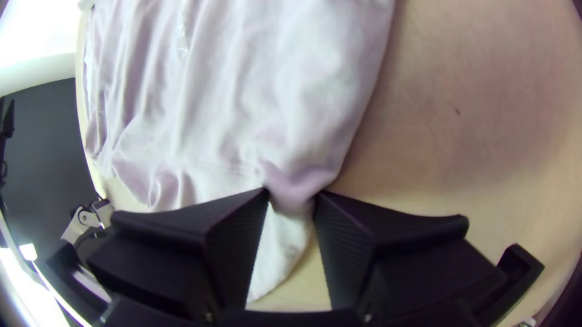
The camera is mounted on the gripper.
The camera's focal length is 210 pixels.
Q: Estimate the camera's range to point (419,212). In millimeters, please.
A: 90 mm
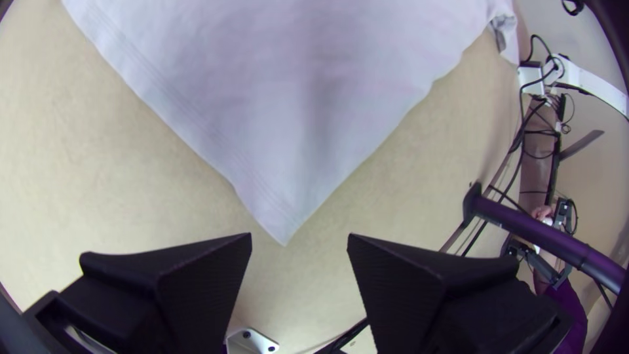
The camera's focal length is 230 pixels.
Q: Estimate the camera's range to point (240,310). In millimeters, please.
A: 163 mm
